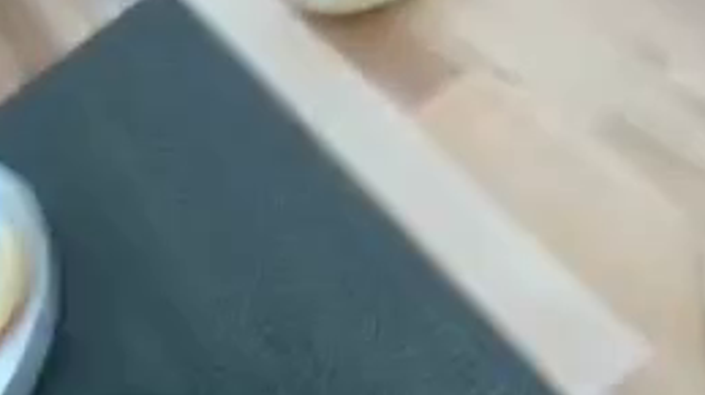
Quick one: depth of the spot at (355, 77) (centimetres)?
39.8 centimetres

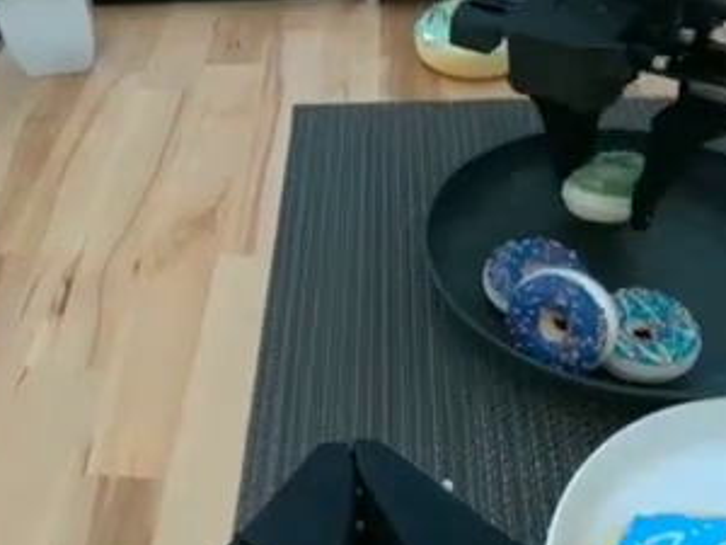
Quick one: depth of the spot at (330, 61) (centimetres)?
60.0 centimetres

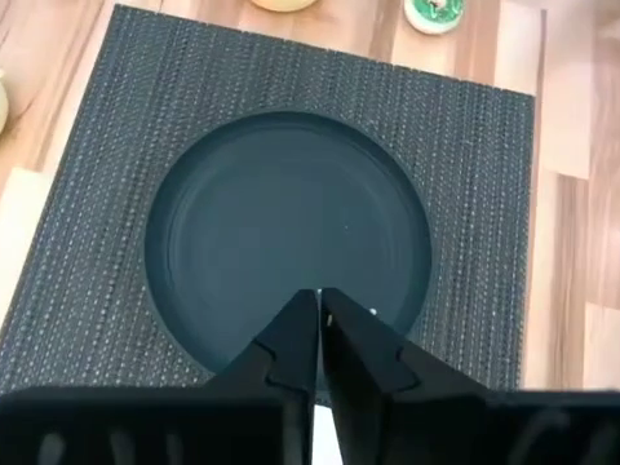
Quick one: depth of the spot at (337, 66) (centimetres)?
34.8 centimetres

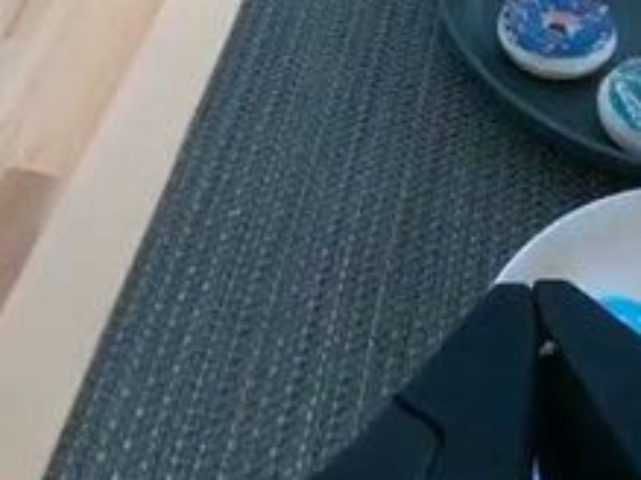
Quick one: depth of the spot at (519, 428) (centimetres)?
7.1 centimetres

